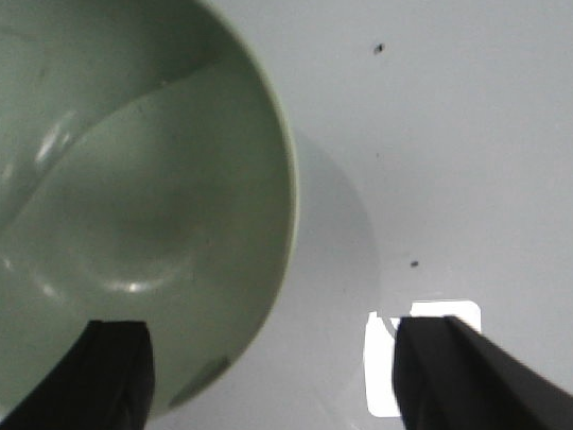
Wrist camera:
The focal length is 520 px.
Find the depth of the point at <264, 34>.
8.2 inches
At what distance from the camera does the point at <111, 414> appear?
3.2 inches
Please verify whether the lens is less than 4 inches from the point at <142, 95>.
No
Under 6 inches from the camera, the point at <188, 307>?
No
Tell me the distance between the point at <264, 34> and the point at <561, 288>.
6.0 inches
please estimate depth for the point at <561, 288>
8.2 inches
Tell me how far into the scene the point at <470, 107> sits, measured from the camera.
8.1 inches
